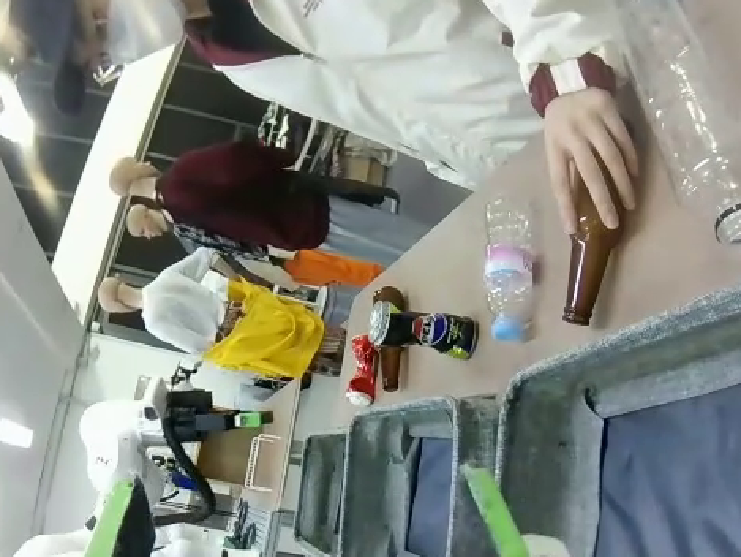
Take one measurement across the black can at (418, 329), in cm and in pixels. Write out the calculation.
Real span ≈ 13.6 cm
Edge pixels: (371, 322), (476, 339)
Span in the image = √((476 - 371)² + (339 - 322)²) = 106 px
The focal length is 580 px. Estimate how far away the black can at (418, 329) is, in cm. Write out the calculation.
Depth = focal length · real span / span in the image = 580 · 13.6 / 106 = 74.4 cm
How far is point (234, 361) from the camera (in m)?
2.606
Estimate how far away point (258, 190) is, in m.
2.070
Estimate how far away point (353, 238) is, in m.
2.246
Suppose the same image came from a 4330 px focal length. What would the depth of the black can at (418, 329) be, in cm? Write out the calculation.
Depth = focal length · real span / span in the image = 4330 · 13.6 / 106 = 555.5 cm
